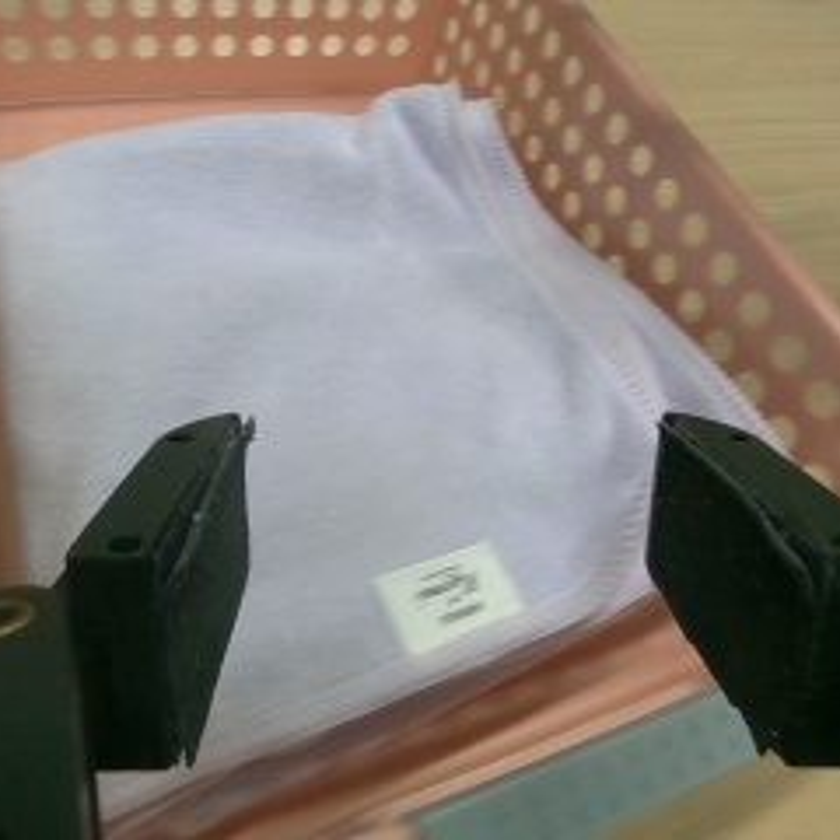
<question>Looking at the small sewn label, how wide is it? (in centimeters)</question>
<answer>1.8 centimetres</answer>
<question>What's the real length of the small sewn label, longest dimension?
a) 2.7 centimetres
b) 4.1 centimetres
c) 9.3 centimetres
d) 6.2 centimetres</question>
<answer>a</answer>
